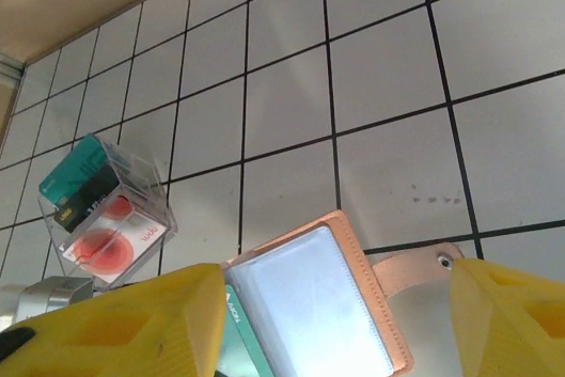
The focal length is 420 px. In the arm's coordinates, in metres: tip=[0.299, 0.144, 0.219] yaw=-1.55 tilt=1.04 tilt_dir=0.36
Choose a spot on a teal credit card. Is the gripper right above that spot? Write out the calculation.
Teal credit card: at (241, 361)
Spot straight below the gripper: (503, 322)
Gap right in the image ≈ -0.130 m
Gap up in the image ≈ -0.018 m
Image right, in the arm's axes = (cos(yaw), sin(yaw)) = (cos(-1.55), sin(-1.55)) = (0.021, -1.000)
Image up, in the arm's axes = (-sin(yaw), cos(yaw)) = (1.000, 0.021)
Move = gap right · image right + gap up · image up = -0.130 · (0.021, -1.000) + (-0.018) · (1.000, 0.021) = (-0.021, 0.130) m
New position = tip + move = (0.299, 0.144) + (-0.021, 0.130) = (0.278, 0.274) m
Distance to move = √((-0.021)² + 0.130²) = 0.132 m
Lined up (within 0.02 m)? 0.132 ≥ 0.02, so no
